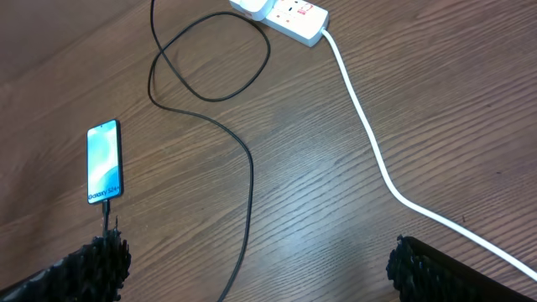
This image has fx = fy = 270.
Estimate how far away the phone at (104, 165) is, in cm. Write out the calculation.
Real size ~ 15.5 cm
Edge pixels: (104, 123), (104, 200)
Size in the image = 200 - 123 = 77 px
Distance from the camera = focal length * real size / size in the image = 270 * 15.5 / 77 = 54.4 cm
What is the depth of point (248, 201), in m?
0.431
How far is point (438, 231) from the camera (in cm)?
35.3
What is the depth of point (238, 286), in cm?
40.2
